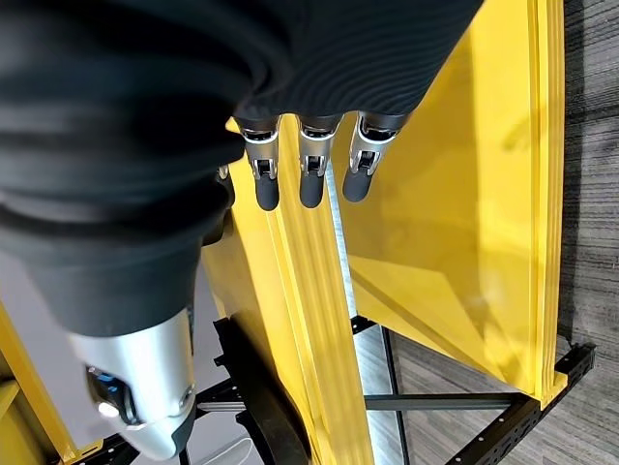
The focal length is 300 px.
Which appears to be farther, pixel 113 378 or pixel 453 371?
pixel 453 371

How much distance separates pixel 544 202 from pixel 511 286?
123 millimetres

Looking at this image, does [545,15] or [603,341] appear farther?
[603,341]

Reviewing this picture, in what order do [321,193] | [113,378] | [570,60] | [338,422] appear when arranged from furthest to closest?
[570,60], [338,422], [321,193], [113,378]

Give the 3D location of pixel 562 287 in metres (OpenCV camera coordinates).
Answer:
(0.458, 0.069, 0.522)

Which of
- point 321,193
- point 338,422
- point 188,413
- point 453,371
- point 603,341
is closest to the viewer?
point 188,413

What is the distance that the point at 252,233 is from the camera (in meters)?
0.259

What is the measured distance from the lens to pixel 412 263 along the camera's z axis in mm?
570

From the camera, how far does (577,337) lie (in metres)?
0.524

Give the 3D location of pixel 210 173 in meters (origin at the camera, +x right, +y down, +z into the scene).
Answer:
(-0.017, -0.015, 0.061)

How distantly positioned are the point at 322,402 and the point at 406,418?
37.22 inches

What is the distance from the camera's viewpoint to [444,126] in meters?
0.439

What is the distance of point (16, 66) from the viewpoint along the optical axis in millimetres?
37

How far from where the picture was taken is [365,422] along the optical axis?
0.908 feet

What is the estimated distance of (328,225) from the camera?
0.225 m

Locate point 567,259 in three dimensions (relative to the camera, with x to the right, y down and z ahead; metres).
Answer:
(0.451, 0.020, 0.504)

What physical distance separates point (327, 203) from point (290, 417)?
0.231 meters

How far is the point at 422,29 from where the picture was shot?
0.062 meters

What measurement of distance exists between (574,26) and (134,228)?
0.617 meters

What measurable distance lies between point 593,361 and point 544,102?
457 millimetres

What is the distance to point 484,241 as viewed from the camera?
435 mm

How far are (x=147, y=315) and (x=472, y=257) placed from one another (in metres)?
0.491

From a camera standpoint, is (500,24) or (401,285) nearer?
(500,24)
